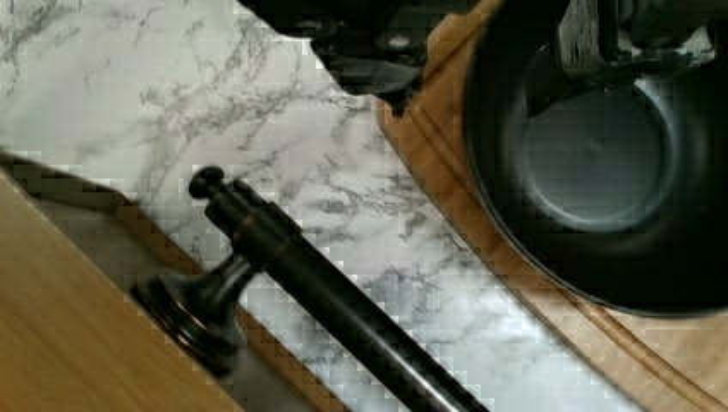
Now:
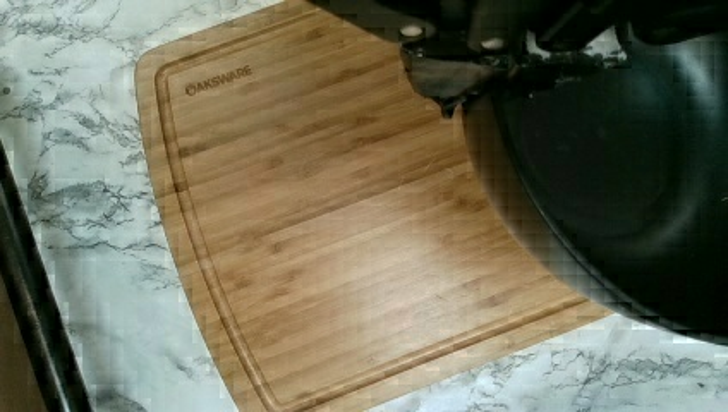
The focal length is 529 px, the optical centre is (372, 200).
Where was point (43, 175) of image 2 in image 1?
hidden
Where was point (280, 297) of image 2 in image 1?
hidden
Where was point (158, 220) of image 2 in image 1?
[482, 283]
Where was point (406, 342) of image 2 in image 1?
out of view
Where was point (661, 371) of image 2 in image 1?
out of view
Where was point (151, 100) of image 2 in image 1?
[419, 141]
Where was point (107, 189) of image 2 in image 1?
[401, 275]
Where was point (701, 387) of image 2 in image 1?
out of view
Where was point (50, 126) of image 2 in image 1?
hidden
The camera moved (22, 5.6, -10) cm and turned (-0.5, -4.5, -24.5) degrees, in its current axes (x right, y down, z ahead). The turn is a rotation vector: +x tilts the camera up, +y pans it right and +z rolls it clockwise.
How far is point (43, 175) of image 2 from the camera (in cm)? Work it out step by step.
Same point in image 1: hidden, so can't triangulate
Depth by eye ~ 40.1 cm
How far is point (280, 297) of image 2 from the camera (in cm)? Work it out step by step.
Same point in image 1: hidden, so can't triangulate
Depth by eye ~ 37.2 cm
